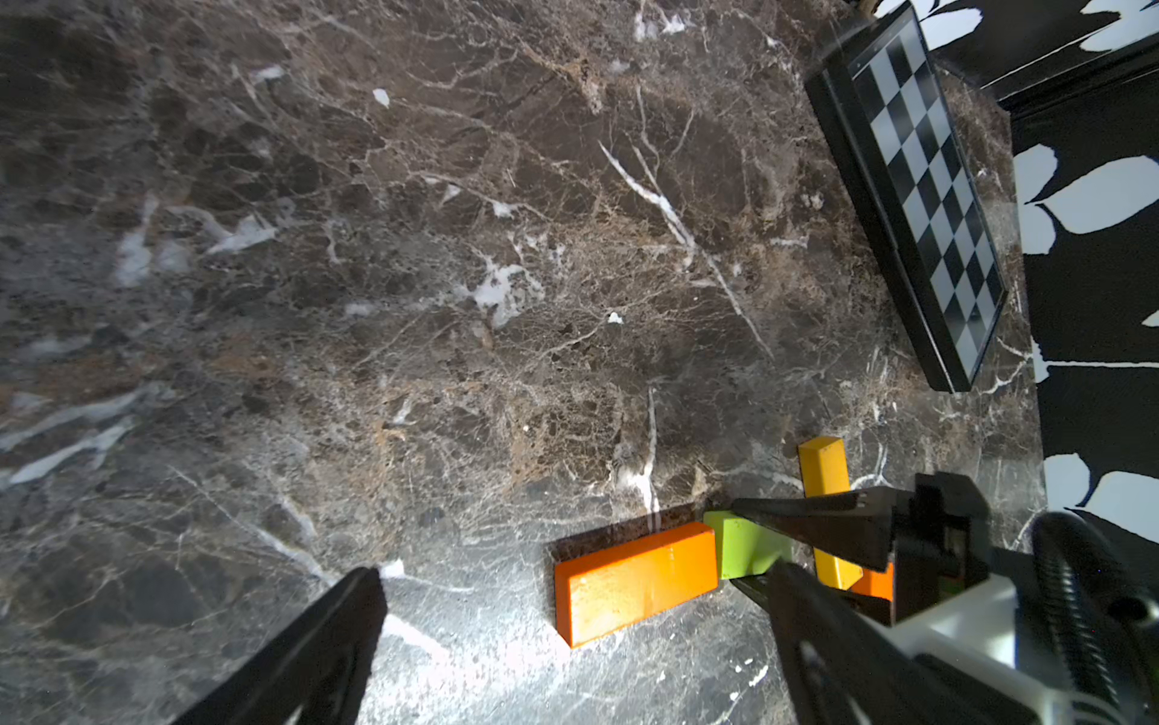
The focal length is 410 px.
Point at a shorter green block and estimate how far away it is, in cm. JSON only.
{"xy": [750, 545], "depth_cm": 22.6}
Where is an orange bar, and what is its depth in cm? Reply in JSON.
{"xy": [634, 580], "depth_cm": 18.9}
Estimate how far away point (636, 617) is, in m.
0.19
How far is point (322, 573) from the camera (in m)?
0.14
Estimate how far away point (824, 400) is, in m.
0.29
